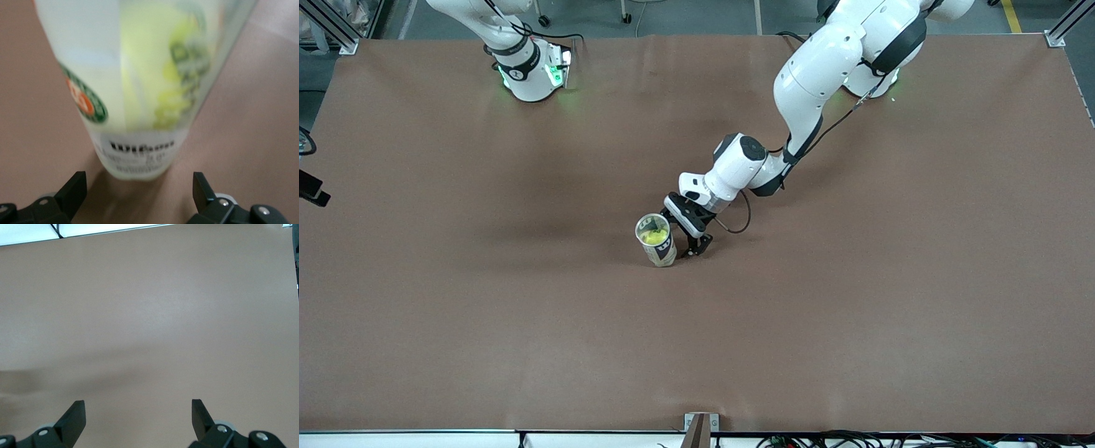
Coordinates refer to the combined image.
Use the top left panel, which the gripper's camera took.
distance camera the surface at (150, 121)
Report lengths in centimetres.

8.4 cm

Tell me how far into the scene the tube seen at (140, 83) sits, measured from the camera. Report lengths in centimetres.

7.0 cm

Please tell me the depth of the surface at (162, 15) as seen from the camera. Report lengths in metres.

0.064 m

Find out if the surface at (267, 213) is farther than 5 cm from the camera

Yes

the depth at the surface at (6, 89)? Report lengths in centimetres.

21.3 cm

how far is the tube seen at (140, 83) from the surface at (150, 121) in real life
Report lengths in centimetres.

2.0 cm

